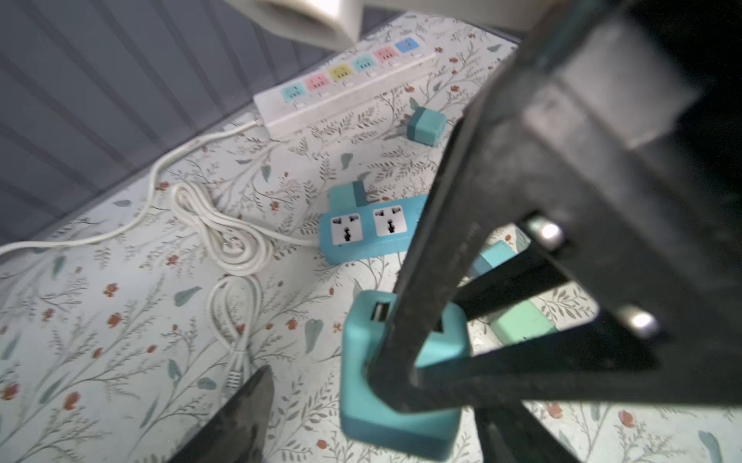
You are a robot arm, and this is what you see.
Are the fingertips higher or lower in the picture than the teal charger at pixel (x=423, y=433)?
Higher.
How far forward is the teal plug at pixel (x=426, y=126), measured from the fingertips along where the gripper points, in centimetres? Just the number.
32.1
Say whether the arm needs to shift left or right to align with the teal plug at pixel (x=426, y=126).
right
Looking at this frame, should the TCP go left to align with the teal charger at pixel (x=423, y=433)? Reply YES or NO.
NO.
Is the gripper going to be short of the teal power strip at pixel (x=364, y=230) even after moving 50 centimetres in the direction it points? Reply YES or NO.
NO.
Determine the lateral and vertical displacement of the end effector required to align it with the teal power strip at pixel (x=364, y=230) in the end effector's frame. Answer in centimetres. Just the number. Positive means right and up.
[-0.4, -4.2]
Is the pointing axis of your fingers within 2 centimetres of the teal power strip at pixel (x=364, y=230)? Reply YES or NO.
NO.
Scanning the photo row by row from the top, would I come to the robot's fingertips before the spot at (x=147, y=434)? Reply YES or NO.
YES.
